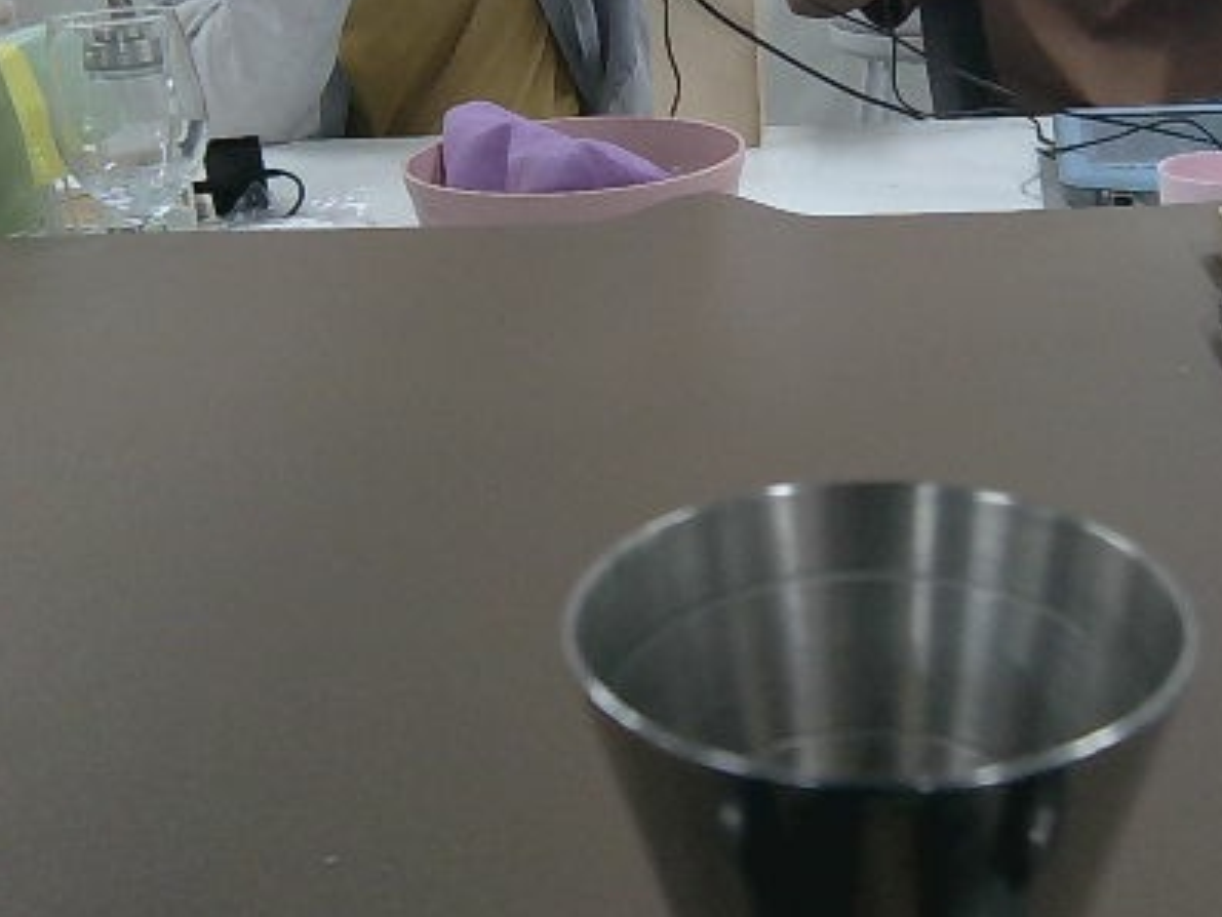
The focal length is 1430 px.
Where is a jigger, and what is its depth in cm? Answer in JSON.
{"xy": [884, 700], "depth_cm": 19.7}
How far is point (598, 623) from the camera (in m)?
0.18
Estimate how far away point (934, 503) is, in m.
0.20
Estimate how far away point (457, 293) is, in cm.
56.5
